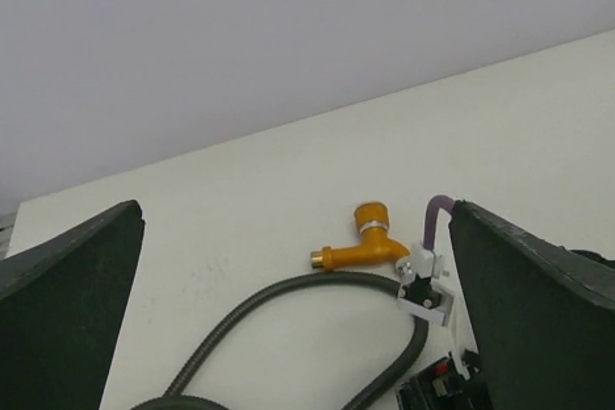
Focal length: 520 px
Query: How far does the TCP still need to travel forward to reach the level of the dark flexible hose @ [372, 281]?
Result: I'd say 14.9 cm.
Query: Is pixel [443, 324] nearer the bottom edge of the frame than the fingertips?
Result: Yes.
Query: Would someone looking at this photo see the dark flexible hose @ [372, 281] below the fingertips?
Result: Yes.
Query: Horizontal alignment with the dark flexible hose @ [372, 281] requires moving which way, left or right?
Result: Right, that's it.
